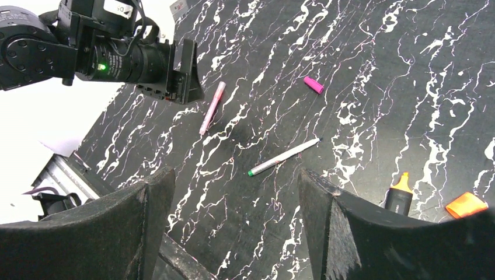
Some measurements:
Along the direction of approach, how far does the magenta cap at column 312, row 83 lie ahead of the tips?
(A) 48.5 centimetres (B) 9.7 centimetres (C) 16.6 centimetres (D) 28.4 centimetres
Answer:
(D) 28.4 centimetres
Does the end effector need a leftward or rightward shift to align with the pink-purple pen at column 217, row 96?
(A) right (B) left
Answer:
(B) left
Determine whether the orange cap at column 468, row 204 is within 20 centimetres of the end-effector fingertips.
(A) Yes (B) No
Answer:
(B) No
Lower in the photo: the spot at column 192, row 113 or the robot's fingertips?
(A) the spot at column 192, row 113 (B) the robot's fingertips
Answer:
(B) the robot's fingertips
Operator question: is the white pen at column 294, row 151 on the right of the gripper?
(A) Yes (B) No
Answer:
(A) Yes
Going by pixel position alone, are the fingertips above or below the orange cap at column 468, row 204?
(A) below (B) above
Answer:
(B) above
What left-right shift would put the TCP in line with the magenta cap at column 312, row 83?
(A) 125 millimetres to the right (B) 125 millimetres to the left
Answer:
(A) 125 millimetres to the right
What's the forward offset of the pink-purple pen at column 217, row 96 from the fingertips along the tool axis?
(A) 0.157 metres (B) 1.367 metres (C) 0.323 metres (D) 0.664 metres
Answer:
(C) 0.323 metres
